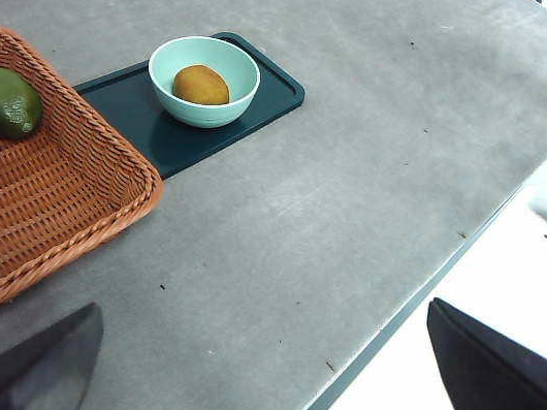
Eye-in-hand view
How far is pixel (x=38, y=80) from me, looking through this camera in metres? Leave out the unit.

0.46

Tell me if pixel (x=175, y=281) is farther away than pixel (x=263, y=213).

no

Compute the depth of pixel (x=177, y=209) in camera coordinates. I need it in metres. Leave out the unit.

0.46

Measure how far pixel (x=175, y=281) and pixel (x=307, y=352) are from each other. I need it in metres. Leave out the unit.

0.13

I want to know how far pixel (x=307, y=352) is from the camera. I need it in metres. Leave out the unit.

0.40

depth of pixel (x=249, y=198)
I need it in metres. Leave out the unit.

0.49

